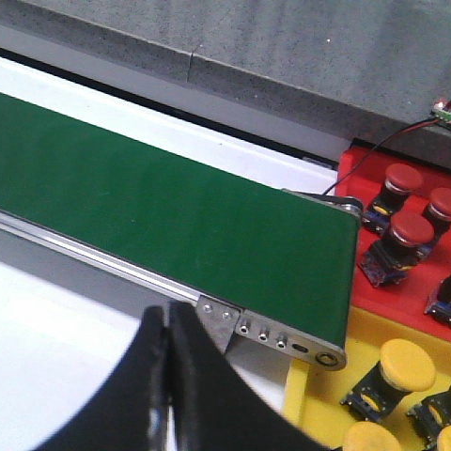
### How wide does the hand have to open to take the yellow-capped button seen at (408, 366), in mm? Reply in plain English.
The real width of the yellow-capped button seen at (408, 366) is roughly 37 millimetres.

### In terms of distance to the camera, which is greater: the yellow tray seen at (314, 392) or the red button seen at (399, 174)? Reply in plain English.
Of the yellow tray seen at (314, 392) and the red button seen at (399, 174), the one sitting further away is the red button.

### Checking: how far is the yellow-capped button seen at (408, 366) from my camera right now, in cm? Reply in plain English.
The distance from the camera to the yellow-capped button seen at (408, 366) is 32 centimetres.

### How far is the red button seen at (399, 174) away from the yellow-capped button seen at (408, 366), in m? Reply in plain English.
The vector from the red button seen at (399, 174) to the yellow-capped button seen at (408, 366) has a length of 0.23 metres.

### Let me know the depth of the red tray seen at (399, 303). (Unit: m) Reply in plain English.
The estimated depth of the red tray seen at (399, 303) from the camera is 0.46 metres.

